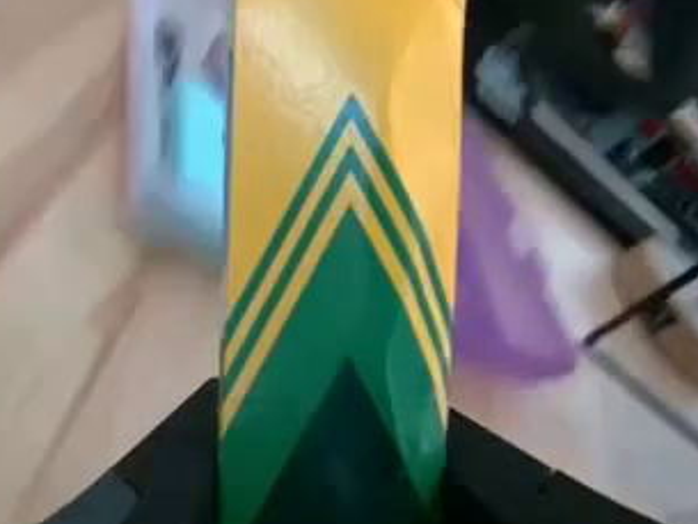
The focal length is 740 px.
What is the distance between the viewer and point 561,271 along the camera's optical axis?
584 millimetres

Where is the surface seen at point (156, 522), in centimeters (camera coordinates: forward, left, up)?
(6.1, 1.7, -2.3)

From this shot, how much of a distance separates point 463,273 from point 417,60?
372 millimetres

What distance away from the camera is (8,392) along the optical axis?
20.1 centimetres

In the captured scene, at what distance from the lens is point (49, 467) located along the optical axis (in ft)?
0.645

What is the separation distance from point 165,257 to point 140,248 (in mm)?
11

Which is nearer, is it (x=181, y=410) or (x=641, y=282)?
(x=181, y=410)

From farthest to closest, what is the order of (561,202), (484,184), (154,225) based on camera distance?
(561,202) > (484,184) > (154,225)

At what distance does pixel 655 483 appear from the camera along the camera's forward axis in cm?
47.0

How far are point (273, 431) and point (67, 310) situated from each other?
7.07 inches

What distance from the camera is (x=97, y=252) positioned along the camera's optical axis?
26.0cm

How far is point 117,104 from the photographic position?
12.71 inches

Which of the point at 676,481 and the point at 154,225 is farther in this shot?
the point at 676,481

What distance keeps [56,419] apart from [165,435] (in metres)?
0.145

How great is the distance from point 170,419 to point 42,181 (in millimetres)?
204

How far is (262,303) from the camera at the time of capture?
3.04 inches

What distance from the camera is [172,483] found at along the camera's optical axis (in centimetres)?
6.9

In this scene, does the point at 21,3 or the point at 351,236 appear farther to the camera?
the point at 21,3

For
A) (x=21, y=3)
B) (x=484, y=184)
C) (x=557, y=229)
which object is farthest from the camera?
(x=557, y=229)

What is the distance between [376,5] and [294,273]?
30 mm

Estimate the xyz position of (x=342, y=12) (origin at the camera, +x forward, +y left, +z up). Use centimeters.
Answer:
(8.1, 0.1, 2.7)

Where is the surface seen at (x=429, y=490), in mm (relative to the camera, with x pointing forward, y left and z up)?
(79, -8, -24)

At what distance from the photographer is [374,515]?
77mm
